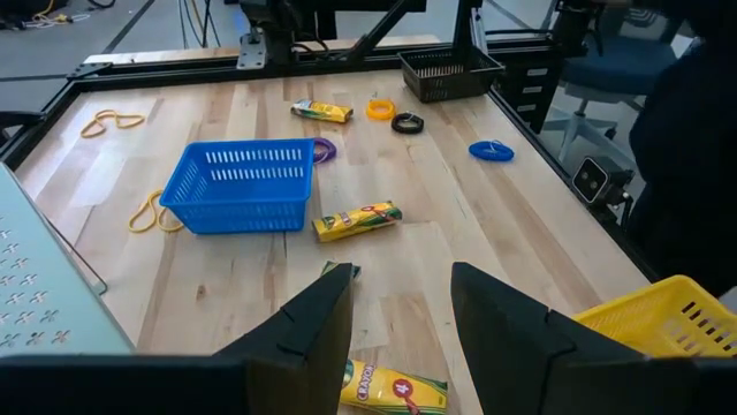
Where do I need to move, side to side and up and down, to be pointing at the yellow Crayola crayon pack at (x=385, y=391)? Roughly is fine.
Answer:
Left by 1mm; down by 167mm.
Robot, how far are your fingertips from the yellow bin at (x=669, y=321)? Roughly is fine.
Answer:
335mm.
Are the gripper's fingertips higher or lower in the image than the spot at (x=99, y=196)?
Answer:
Lower.
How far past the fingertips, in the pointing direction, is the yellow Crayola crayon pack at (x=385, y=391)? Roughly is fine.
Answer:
120mm.
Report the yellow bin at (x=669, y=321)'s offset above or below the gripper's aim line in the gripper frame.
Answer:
Down by 144mm.
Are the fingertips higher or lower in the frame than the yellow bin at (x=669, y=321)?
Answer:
Higher.
